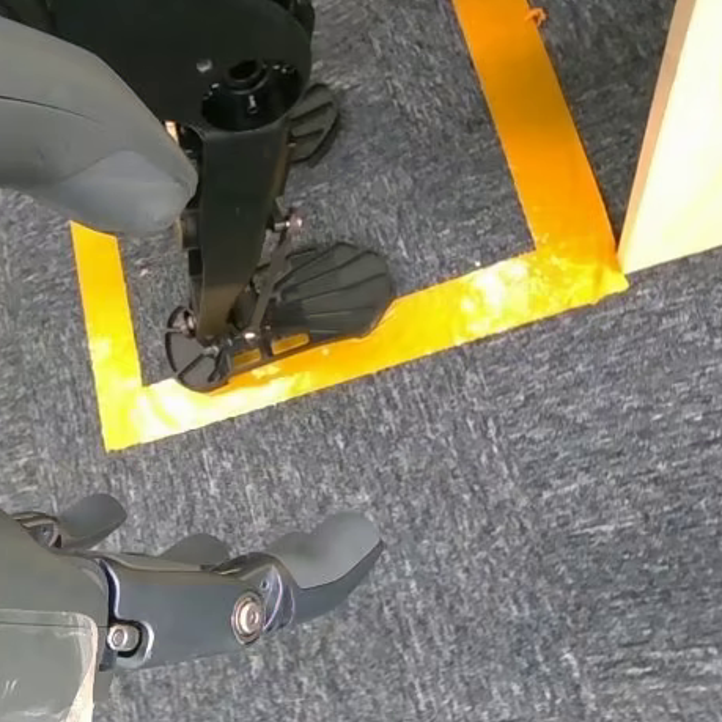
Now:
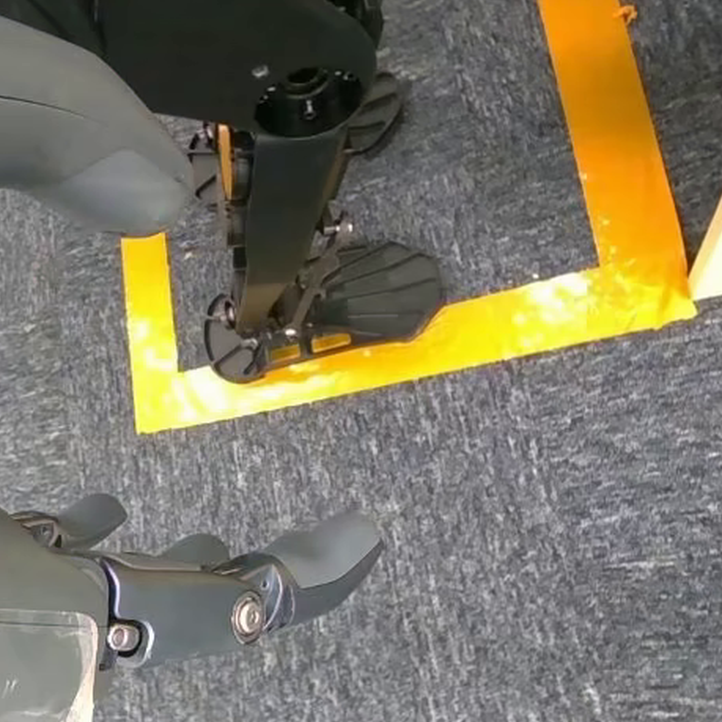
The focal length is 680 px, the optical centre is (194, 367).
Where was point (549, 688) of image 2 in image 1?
[529, 658]
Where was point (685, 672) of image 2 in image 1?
[653, 627]
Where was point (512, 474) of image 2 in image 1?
[474, 454]
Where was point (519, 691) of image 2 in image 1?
[501, 664]
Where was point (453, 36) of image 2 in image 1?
[380, 46]
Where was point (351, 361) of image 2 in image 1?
[311, 360]
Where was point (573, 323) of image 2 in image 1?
[517, 305]
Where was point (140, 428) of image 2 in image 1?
[109, 446]
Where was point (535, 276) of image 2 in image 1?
[477, 263]
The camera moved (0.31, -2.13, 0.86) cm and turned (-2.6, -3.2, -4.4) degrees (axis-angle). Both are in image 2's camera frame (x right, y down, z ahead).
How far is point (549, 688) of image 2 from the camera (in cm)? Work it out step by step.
In image 1: (529, 658)
Lens distortion: small
With the camera's turn undone = (529, 658) rotated by (2.6, 3.2, 4.4) degrees = (548, 656)
Shift in y = 656 - 688 = -32 px
Pixels from centre = 656 - 367 = 289 px
Depth = (focal length * move down - pixels from centre * move ahead) / shift = (680 * (-2.13) - 289 * 0.86) / (-32) = (-1448.4 - 248.54) / (-32) = -1696.94 / (-32) = 53.0 cm
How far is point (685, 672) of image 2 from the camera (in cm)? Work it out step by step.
In image 1: (653, 627)
Lens distortion: small
With the camera's turn undone = (653, 627) rotated by (2.6, 3.2, 4.4) degrees = (681, 638)
Shift in y = 638 - 672 = -34 px
Pixels from centre = 638 - 367 = 271 px
Depth = (focal length * move down - pixels from centre * move ahead) / shift = (680 * (-2.13) - 271 * 0.86) / (-34) = (-1448.4 - 233.06) / (-34) = -1681.46 / (-34) = 49.5 cm
